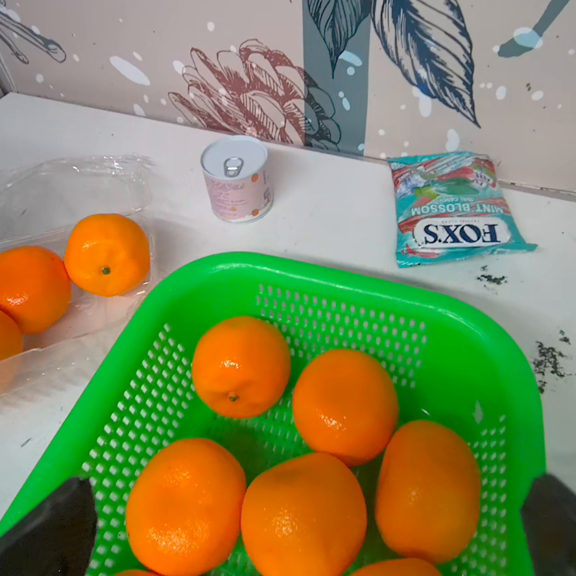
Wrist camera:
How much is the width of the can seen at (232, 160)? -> Around 6.6 centimeters, I'd say.
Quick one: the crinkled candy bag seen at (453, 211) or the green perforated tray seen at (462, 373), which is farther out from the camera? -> The crinkled candy bag is the farther one.
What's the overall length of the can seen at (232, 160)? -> About 9.3 centimeters, I think.
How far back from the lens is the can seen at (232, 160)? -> About 48.2 centimeters.
